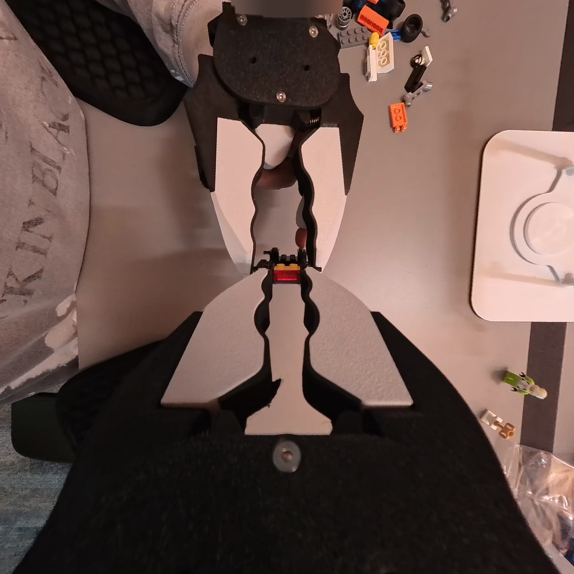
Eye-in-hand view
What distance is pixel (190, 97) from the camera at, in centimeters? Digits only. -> 13.1
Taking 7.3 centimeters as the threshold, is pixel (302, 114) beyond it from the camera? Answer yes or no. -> yes
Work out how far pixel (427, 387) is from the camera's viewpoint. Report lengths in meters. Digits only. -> 0.067
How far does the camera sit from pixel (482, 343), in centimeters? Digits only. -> 30.7
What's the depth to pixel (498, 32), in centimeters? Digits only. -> 27.4
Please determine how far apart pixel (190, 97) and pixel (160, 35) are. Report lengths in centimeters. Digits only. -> 12.5
